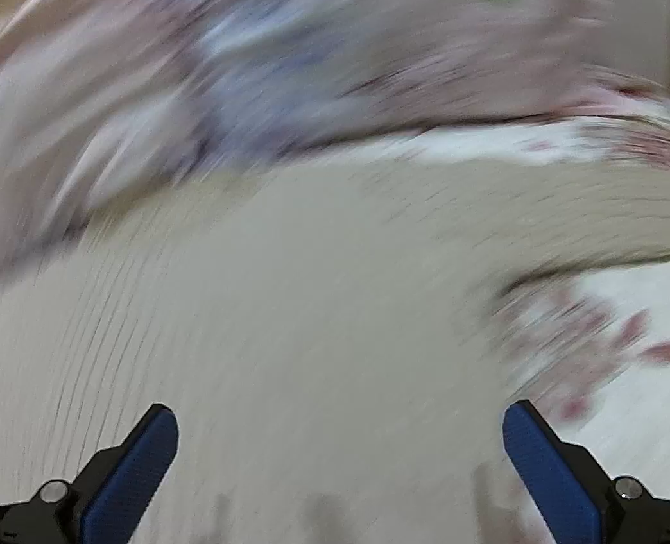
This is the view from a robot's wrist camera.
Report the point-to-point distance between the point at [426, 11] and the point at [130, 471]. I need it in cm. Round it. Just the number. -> 37
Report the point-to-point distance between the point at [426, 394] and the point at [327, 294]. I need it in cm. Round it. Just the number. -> 9
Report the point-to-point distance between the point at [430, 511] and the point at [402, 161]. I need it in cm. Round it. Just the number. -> 27
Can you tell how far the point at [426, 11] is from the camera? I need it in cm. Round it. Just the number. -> 29
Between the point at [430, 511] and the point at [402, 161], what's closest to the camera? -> point at [430, 511]
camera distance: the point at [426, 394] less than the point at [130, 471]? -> No.
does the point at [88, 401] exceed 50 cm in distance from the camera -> No.
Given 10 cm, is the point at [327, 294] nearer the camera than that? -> No.
